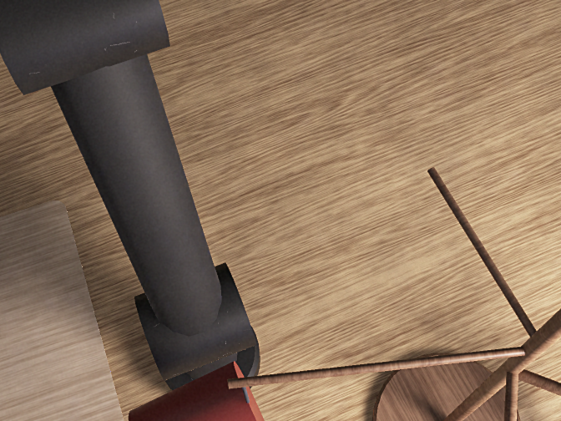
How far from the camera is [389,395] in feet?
2.399

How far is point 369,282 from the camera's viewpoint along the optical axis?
79.1 centimetres

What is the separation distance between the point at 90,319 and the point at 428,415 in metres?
0.336

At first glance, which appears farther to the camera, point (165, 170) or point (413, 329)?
point (413, 329)

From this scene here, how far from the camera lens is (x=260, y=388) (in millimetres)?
750

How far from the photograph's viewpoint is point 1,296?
78.9cm

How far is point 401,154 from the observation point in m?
0.849

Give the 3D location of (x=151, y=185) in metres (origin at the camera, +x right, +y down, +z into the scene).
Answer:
(-0.077, -0.015, 0.471)

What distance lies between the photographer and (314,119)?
2.846 ft

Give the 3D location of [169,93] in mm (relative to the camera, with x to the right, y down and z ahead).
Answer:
(-125, -131, 884)

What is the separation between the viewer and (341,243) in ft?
2.651

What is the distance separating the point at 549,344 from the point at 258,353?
34.7 centimetres

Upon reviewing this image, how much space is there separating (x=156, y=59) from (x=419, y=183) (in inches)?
12.93

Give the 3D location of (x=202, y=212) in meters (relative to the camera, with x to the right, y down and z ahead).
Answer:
(-0.081, 0.002, 0.824)

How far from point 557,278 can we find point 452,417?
0.671ft

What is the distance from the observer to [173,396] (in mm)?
513

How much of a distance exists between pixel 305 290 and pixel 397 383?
128 mm

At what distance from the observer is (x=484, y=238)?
808 millimetres

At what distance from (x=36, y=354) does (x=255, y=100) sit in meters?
0.353
